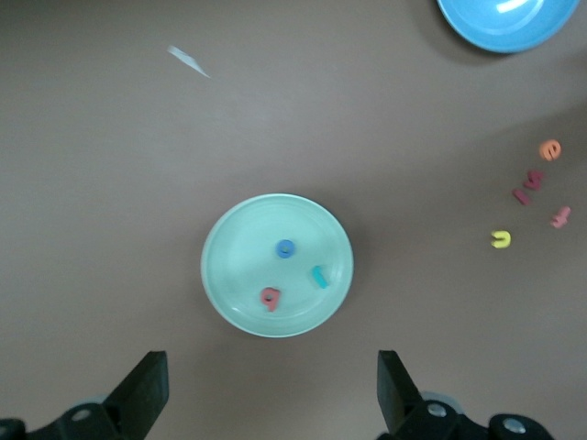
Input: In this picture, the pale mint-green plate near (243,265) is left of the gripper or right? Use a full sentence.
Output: To line up with the pale mint-green plate near (243,265), the gripper must shift left.
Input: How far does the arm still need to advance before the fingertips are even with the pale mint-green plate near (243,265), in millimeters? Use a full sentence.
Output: The gripper's remaining advance to be level with the pale mint-green plate near (243,265) is 320 mm.
